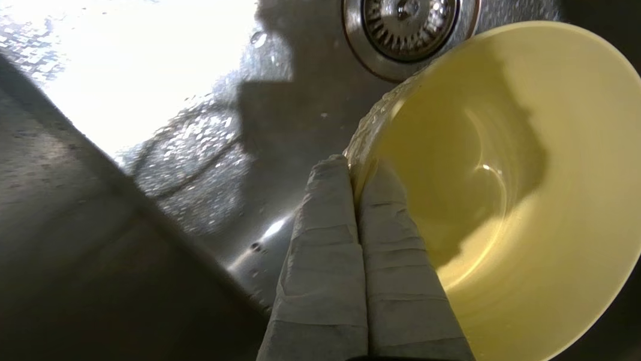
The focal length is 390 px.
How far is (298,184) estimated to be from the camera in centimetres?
36.2

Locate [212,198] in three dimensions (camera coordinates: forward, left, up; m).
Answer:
(0.350, 0.099, -0.016)

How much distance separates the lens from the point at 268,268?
1.212 ft

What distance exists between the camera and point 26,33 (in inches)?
10.53

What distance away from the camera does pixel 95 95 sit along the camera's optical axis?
0.29m

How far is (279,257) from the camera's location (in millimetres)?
368

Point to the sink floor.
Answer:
[184,150]

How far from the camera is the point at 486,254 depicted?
7.77 inches

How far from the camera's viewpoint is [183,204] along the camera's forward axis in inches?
13.52

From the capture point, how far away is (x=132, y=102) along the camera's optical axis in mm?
303

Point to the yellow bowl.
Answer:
[532,199]

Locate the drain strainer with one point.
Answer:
[409,12]

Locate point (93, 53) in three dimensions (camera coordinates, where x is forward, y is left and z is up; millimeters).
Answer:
(281, 167, 93)
